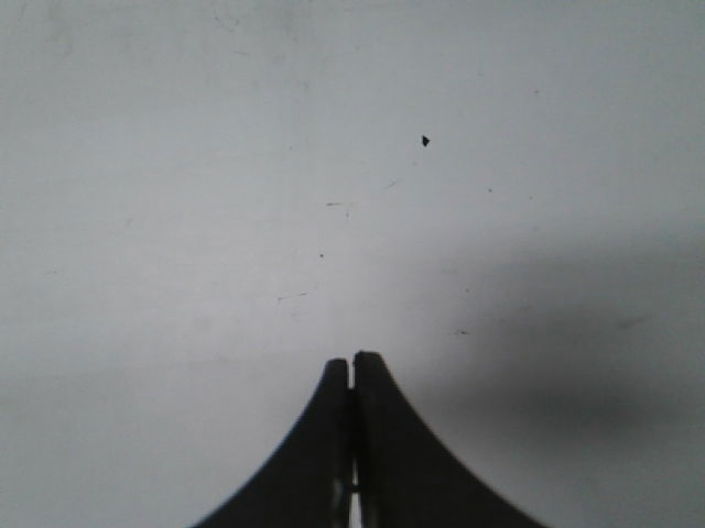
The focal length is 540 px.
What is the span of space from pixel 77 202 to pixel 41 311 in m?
0.061

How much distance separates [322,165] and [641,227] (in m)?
0.167

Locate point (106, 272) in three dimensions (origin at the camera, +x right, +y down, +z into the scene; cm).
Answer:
(-12.9, 1.1, 29.1)

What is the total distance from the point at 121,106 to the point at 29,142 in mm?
54

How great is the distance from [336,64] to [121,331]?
0.597 ft

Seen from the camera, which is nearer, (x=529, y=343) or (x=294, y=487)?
(x=294, y=487)

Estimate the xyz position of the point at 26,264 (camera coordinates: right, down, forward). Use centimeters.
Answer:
(-17.3, 0.7, 29.4)

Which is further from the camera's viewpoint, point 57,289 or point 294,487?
point 57,289

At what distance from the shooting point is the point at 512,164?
0.927ft

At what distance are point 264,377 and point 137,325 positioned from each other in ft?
0.242

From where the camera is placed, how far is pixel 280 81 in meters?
0.290

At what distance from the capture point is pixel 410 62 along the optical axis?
0.286m

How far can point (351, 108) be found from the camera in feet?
0.943

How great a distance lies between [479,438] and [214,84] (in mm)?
232

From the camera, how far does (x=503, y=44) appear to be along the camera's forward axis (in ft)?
0.934

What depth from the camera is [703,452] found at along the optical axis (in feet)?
0.891

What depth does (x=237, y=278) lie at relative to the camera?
0.943 feet

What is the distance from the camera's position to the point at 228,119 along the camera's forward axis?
29.1cm

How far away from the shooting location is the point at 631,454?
273mm

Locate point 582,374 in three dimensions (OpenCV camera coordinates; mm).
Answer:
(118, 62, 276)

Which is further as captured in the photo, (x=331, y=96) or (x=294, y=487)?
(x=331, y=96)
